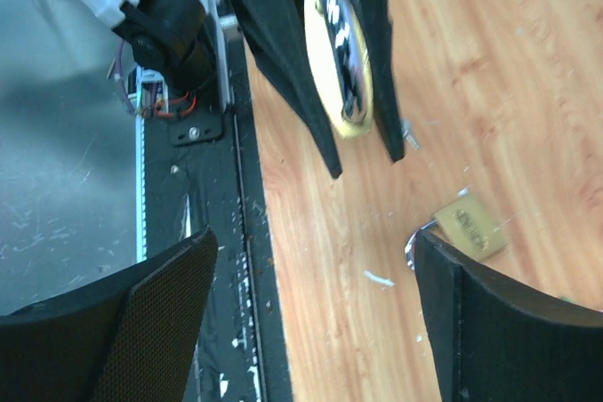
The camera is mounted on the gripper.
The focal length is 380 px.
How much does the wrist need to advance for the fingertips to be even with the padlock near (463,220) in inches? Roughly is fine.
6 inches
which way to nudge the arm for the padlock near (463,220), left or right
Right
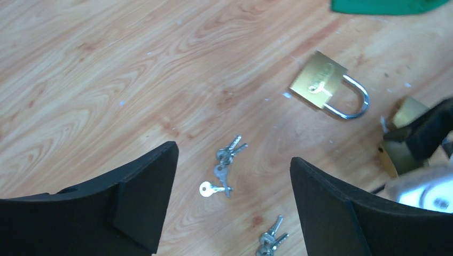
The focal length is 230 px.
How much does the wrist need to advance for the fingertips to be even with the key near (220,170) in inches? Roughly is fine.
3 inches
which way to nudge the arm for the brass padlock near (317,82), left or right
Right
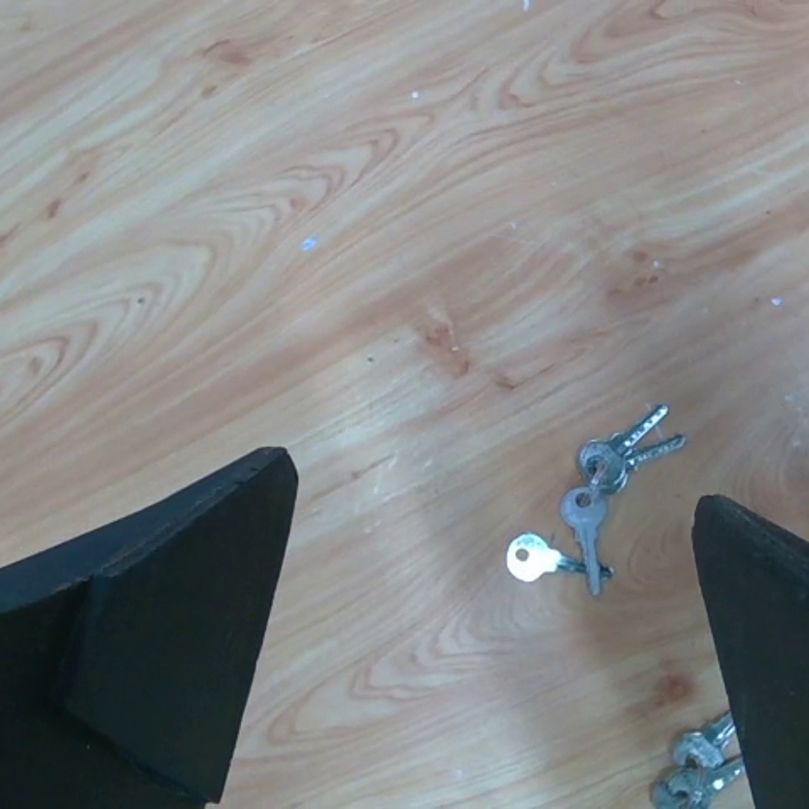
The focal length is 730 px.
How much does the wrist need to advance for the fingertips to be even with the key near (582,506) in inches? Roughly is fine.
3 inches
which way to nudge the arm for the key near (582,506), left or right
Right
